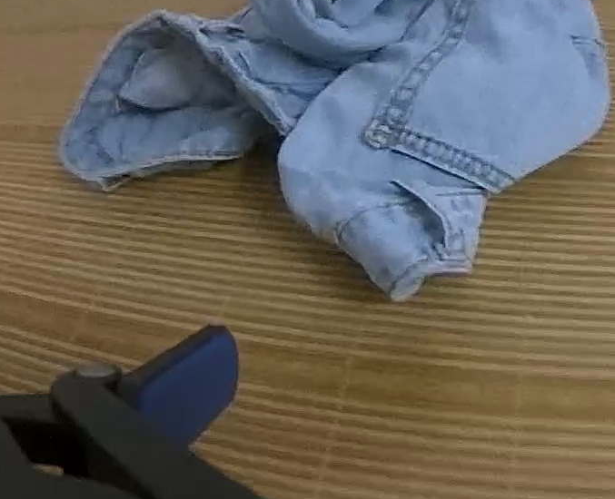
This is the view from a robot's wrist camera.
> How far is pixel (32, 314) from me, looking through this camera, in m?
Approx. 0.295 metres.
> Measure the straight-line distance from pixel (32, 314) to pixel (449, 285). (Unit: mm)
Approx. 188 millimetres.
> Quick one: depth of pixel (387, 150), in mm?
Approx. 262 millimetres.
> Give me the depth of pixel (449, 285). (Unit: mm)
Approx. 263 millimetres.
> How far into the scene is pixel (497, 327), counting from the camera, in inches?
Approx. 9.7 inches.
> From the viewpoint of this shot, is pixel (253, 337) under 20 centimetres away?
No.
